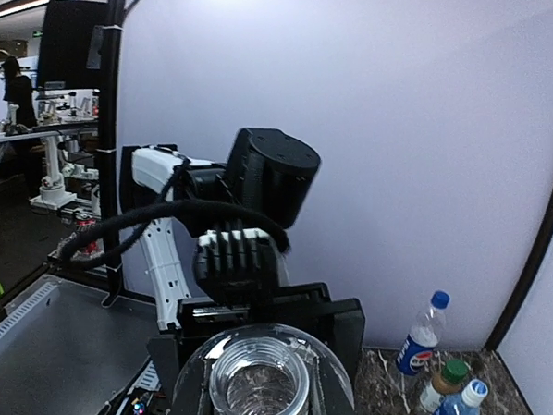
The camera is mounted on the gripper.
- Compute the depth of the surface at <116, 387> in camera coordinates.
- 0.451 m
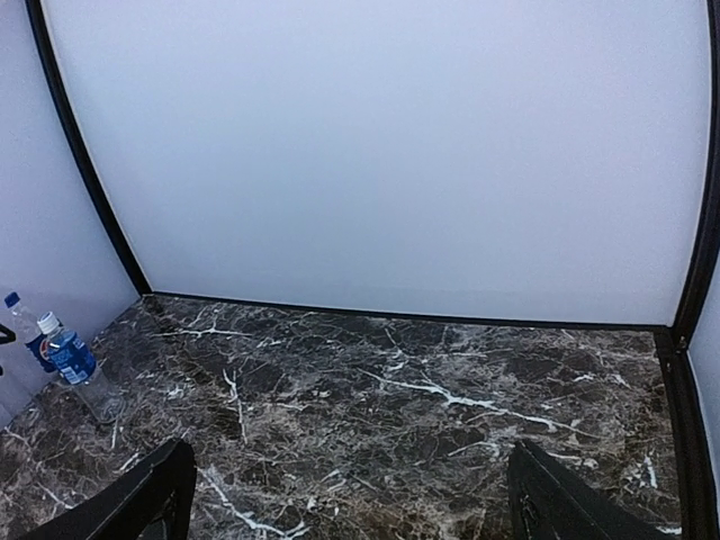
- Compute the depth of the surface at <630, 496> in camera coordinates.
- 0.267 m
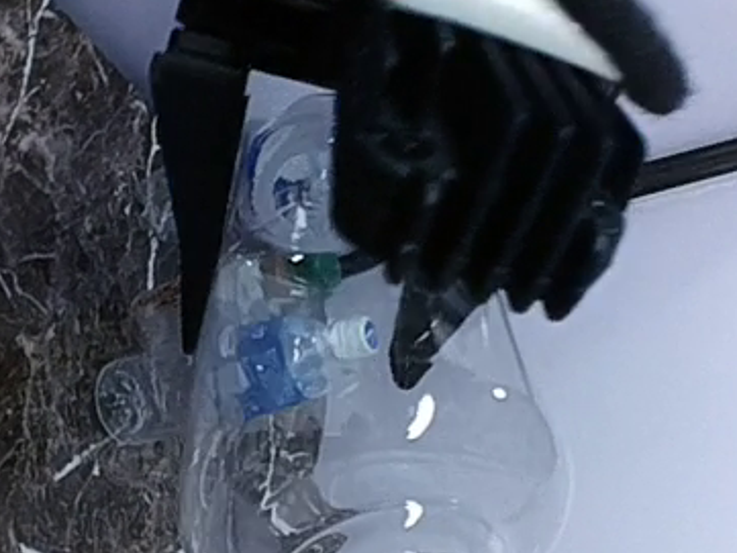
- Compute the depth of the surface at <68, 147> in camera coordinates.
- 0.512 m
